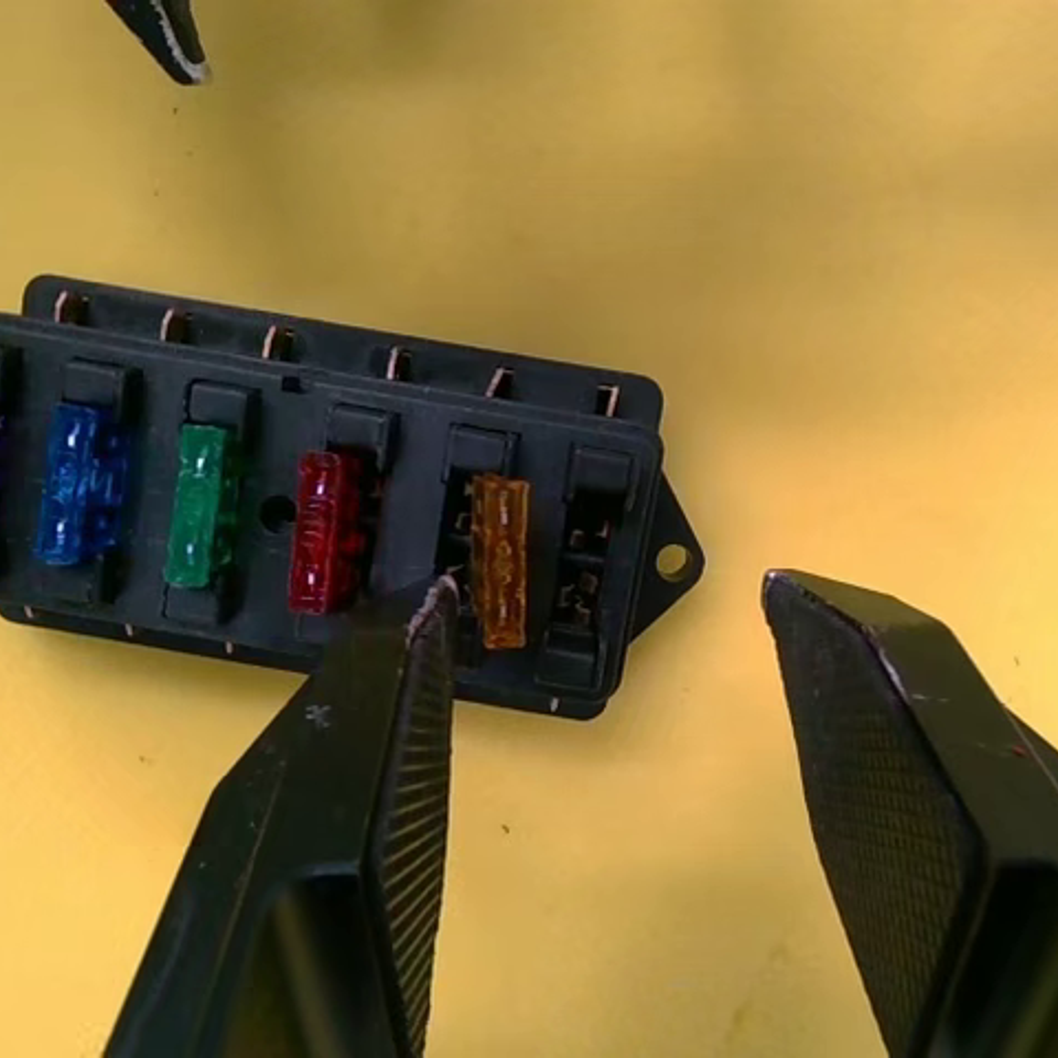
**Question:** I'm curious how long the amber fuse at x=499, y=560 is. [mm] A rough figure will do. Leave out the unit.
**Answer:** 23

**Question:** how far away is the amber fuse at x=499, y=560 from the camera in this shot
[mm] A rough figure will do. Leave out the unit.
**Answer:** 111

